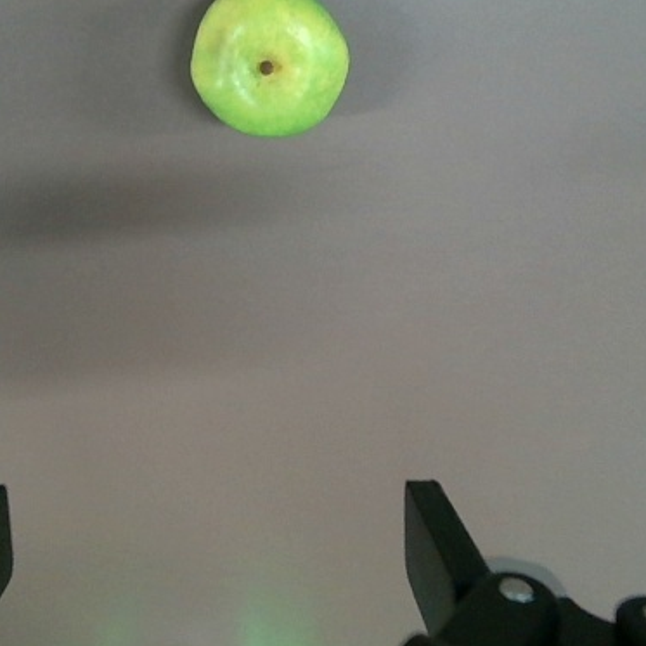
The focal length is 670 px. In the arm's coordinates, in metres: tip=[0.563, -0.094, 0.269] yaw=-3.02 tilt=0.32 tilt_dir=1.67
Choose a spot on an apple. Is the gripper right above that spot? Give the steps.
Apple: at (269, 61)
Spot straight below the gripper: (231, 161)
Gap right in the image: about 0.022 m
Gap up in the image: about 0.069 m
Image right, in the arm's axes = (cos(yaw), sin(yaw)) = (cos(-3.02), sin(-3.02)) = (-0.993, -0.121)
Image up, in the arm's axes = (-sin(yaw), cos(yaw)) = (0.121, -0.993)
Move = gap right * image right + gap up * image up = 0.022 * (-0.993, -0.121) + 0.069 * (0.121, -0.993) = (-0.013, -0.071) m
Target = tip + move = (0.563, -0.094) + (-0.013, -0.071) = (0.550, -0.165) m
Length of the move = sqrt((-0.013)^2 + (-0.071)^2) = 0.072 m
Lined up (within 0.02 m)? 0.072 >= 0.02, so no
